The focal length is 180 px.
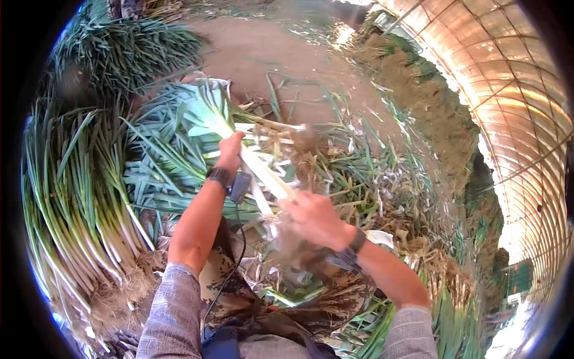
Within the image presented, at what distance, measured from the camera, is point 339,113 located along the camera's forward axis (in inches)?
61.67

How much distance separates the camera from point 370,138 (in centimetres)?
164.7

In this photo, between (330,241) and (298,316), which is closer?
(330,241)

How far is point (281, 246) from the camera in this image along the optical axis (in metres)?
0.89

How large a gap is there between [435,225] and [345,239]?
2.05 metres

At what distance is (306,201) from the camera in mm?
362

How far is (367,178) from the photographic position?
135.8 cm

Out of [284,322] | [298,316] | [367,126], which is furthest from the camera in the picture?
[367,126]

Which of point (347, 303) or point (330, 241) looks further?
point (347, 303)

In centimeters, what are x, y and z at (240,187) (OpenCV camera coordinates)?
(-12.8, 1.1, 38.2)

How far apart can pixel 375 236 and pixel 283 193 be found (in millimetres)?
615

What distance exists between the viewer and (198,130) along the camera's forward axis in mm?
572

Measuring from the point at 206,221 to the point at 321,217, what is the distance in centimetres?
22.0

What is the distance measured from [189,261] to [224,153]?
10.20 inches

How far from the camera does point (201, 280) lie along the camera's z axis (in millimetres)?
336

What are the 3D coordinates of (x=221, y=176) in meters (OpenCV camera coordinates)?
(-0.169, -0.014, 0.373)

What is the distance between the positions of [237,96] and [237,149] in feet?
2.88

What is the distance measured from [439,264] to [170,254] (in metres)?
1.20

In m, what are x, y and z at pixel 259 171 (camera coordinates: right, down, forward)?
(-0.096, -0.026, 0.427)

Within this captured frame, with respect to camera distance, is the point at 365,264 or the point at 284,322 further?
the point at 284,322

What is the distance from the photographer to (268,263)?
84.5 cm

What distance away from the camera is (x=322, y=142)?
1316 mm

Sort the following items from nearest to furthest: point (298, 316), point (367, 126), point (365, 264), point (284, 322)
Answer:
point (365, 264), point (284, 322), point (298, 316), point (367, 126)
